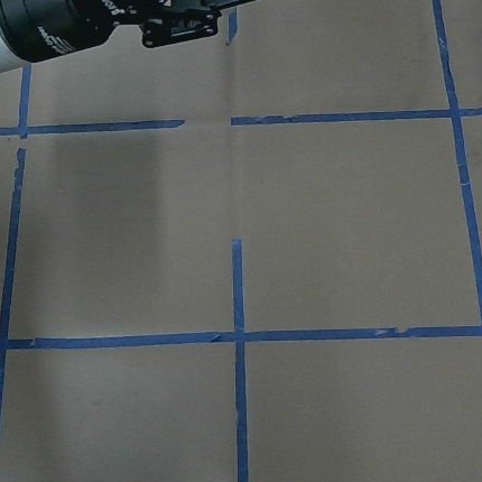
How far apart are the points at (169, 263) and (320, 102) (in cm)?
24.8
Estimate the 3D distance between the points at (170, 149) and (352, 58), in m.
0.23
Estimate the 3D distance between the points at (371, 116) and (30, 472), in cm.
50.7
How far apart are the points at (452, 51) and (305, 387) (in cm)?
41.4
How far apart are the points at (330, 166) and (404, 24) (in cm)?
20.3
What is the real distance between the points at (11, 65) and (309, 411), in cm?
43.7
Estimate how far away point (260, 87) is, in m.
0.90
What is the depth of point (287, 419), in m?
0.75
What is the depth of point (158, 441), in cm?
74.9
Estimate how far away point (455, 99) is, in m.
0.88
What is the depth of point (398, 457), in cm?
73.5
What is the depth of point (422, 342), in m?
0.77
